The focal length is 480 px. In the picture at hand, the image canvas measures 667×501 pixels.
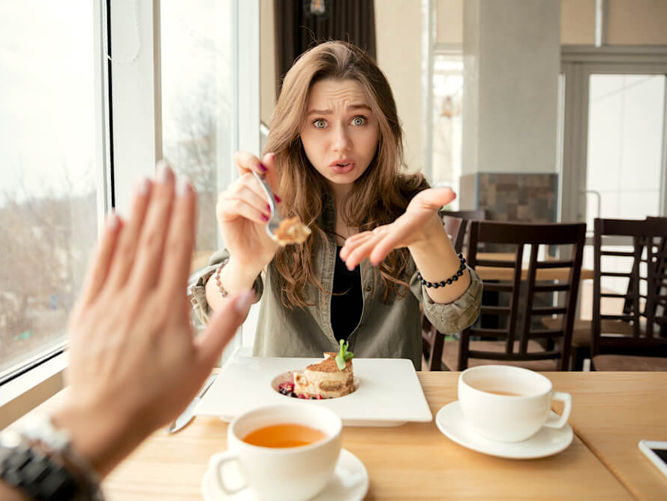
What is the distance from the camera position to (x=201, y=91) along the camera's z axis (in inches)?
92.1

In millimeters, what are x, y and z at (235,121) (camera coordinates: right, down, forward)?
(-625, -819, 3055)

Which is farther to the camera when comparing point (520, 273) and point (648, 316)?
point (648, 316)

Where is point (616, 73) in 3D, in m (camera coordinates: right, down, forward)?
(2.66, -1.67, 4.58)

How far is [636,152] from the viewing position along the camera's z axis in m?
4.70

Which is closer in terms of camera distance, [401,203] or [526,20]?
[401,203]

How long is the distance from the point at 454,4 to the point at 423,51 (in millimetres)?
498

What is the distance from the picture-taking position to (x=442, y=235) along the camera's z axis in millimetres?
1023

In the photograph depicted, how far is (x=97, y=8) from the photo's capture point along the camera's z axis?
1268mm

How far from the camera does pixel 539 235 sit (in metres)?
1.69

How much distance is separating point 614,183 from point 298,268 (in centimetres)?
443

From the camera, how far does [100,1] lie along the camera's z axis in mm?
1265

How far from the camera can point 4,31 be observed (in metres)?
0.95

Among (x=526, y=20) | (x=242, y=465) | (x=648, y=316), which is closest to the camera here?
(x=242, y=465)

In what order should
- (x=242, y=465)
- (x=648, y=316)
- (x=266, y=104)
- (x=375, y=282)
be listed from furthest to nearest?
1. (x=266, y=104)
2. (x=648, y=316)
3. (x=375, y=282)
4. (x=242, y=465)

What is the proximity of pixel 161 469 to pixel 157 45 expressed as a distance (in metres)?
1.16

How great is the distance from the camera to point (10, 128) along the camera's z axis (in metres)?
0.97

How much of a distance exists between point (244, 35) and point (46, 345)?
2.48 m

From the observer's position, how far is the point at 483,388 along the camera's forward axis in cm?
76

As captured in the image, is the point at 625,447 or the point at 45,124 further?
the point at 45,124

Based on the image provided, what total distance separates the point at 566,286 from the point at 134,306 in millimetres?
1781

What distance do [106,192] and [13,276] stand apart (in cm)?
43

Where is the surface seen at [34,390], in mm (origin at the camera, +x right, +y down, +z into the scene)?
(-565, 265, 903)
